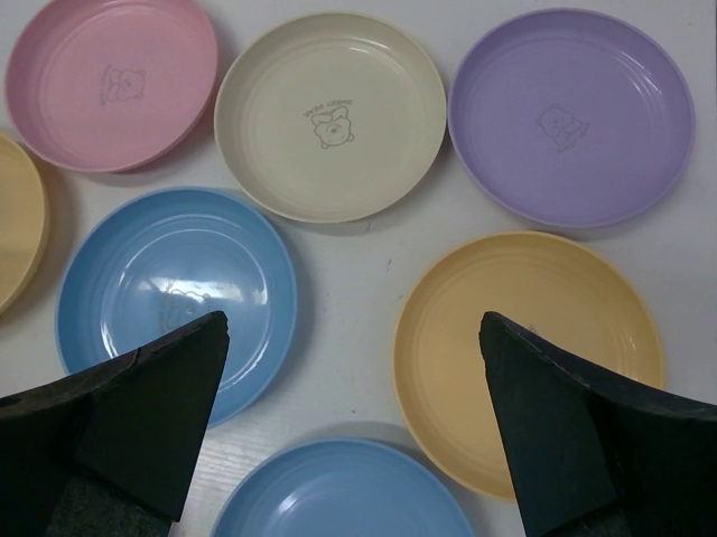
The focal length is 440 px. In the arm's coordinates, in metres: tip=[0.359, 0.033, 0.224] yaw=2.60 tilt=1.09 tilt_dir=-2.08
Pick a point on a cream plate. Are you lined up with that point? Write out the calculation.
Cream plate: at (329, 112)
Where the gripper would land if lowered straight down: (382, 344)
Offset right in the image ≈ -0.045 m
Offset up in the image ≈ 0.205 m
Image right, in the arm's axes = (cos(yaw), sin(yaw)) = (cos(2.60), sin(2.60)) = (-0.857, 0.516)
Image up, in the arm's axes = (-sin(yaw), cos(yaw)) = (-0.516, -0.857)
Move = offset right × image right + offset up × image up = -0.045 × (-0.857, 0.516) + 0.205 × (-0.516, -0.857) = (-0.067, -0.199) m
Goal = tip + move = (0.359, 0.033) + (-0.067, -0.199) = (0.292, -0.166) m
Length of the move = √((-0.067)² + (-0.199)²) = 0.210 m
Lined up (within 0.02 m)? 0.210 ≥ 0.02, so no
